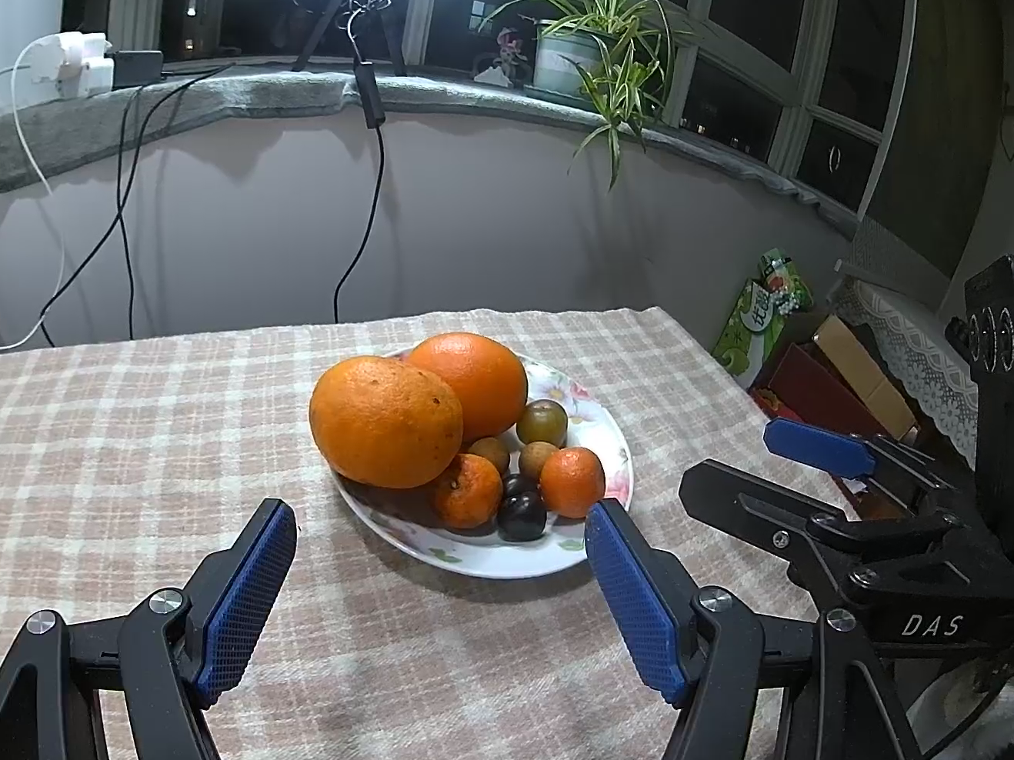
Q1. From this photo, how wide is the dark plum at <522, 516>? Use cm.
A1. Around 2.6 cm across.

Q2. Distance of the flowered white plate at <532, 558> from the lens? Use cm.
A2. It's about 21.3 cm away.

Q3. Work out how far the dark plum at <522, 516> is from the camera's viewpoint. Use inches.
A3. Its depth is about 9.0 in.

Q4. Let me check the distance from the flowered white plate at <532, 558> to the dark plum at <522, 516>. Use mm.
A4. Approximately 23 mm.

